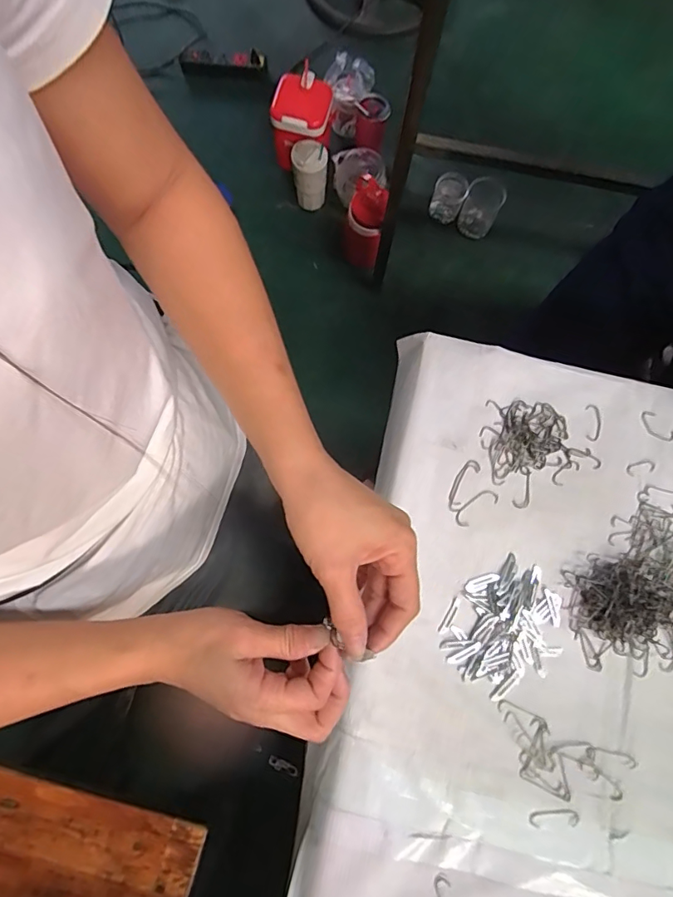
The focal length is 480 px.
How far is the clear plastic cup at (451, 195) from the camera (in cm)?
137.9
